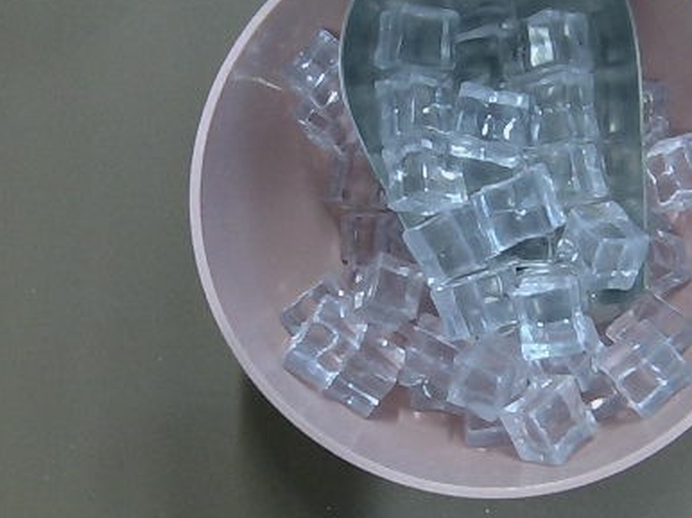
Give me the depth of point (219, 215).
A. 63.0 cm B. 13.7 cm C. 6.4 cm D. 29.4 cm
D
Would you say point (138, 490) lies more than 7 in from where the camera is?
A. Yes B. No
A
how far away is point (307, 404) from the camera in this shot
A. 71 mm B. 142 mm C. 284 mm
C
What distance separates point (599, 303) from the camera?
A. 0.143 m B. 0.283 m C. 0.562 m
B
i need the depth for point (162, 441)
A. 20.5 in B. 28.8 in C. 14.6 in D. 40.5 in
C
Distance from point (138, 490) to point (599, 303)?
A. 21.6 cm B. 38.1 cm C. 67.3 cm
A
